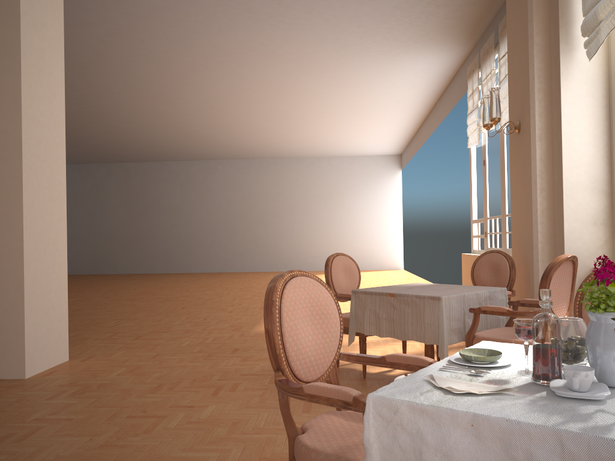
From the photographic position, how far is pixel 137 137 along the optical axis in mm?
14663

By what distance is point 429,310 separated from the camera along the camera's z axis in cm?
333

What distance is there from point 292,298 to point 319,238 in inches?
665

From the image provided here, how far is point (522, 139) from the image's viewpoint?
437 centimetres

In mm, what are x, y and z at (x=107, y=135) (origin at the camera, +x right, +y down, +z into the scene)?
(-5379, -2739, 14344)

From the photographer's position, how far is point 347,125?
1371 cm

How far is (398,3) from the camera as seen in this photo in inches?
264

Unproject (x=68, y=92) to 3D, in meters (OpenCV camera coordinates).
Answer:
(-4.63, -2.79, 10.29)

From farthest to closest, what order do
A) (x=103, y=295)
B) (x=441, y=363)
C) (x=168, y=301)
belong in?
(x=103, y=295), (x=168, y=301), (x=441, y=363)

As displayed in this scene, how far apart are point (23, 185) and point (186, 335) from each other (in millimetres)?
2531

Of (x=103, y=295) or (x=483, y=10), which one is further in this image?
(x=103, y=295)

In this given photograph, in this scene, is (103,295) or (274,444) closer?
(274,444)

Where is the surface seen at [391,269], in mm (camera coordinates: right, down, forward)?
(2929, 1120, 18486)

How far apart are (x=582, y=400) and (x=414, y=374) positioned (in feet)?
1.30

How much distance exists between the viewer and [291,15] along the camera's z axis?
6.98 m

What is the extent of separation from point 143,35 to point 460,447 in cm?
771

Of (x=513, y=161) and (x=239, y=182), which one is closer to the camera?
(x=513, y=161)

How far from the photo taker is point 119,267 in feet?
62.8

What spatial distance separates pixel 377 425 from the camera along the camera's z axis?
121cm

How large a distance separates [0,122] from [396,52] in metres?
6.06

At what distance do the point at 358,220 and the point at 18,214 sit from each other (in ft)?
49.1

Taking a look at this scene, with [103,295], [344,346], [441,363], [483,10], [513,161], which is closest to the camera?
[441,363]

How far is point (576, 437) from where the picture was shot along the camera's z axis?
955mm
